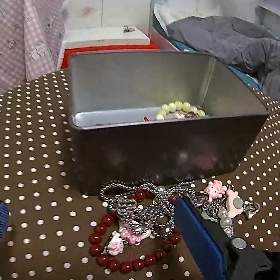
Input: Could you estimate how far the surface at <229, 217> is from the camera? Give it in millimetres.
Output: Roughly 141 millimetres
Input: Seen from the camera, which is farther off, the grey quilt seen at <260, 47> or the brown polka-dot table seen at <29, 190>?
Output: The grey quilt
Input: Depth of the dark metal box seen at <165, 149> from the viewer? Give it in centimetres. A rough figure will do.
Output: Roughly 13 centimetres
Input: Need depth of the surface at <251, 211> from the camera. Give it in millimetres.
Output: Roughly 150 millimetres
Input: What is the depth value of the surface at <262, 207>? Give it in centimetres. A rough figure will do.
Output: Roughly 16 centimetres
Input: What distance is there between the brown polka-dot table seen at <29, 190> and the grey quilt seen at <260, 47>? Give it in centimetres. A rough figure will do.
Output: Roughly 117 centimetres
